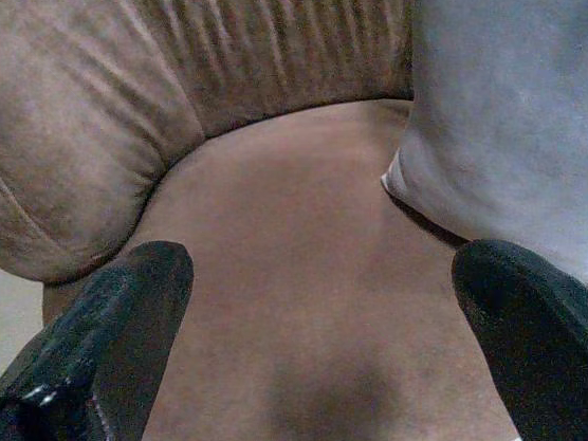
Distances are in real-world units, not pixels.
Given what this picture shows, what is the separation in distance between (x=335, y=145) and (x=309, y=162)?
0.180 ft

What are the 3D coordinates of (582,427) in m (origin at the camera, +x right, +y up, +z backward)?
(0.043, -0.031, -0.064)

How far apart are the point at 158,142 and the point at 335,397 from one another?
1.377ft

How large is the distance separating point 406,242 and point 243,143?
0.308 metres

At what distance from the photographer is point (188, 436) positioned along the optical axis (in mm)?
436

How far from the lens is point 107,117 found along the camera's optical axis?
534 millimetres

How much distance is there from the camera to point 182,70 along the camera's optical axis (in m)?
0.611

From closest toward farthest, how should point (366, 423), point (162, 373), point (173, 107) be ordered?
point (162, 373)
point (366, 423)
point (173, 107)

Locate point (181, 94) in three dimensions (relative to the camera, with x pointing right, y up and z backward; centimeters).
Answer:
(-16.4, 18.3, -62.5)

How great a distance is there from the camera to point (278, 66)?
0.658 meters

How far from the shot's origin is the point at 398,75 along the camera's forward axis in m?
0.706

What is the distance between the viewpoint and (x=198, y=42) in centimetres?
60.1

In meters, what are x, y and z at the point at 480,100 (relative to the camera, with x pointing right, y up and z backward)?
(0.126, 0.081, -0.292)

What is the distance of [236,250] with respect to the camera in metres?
0.536

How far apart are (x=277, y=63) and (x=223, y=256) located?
315 millimetres

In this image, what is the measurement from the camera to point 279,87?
68.4 cm

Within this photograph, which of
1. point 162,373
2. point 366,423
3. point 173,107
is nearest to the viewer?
point 162,373

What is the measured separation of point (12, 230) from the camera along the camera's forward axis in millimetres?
443

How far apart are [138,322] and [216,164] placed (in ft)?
1.969

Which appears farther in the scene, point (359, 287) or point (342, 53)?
point (342, 53)

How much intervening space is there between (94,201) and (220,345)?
229 mm

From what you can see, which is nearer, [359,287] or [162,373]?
[162,373]
